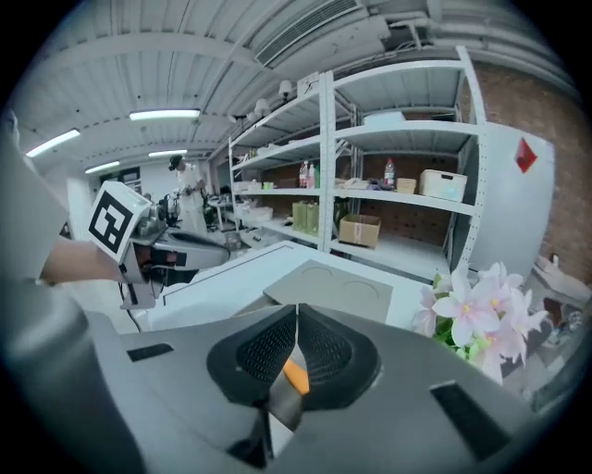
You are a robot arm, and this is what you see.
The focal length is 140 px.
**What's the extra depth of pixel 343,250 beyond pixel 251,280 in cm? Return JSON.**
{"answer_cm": 66.4}

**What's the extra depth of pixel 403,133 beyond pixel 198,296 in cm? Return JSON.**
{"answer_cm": 32.3}

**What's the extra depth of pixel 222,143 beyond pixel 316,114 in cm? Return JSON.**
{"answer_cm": 250.2}

